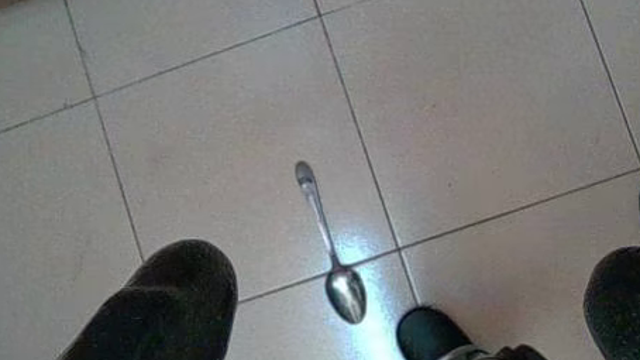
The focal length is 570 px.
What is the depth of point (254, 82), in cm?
66.1
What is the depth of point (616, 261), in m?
0.096
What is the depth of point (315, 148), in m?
0.655
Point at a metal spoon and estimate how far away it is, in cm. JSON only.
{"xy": [343, 292], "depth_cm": 65.4}
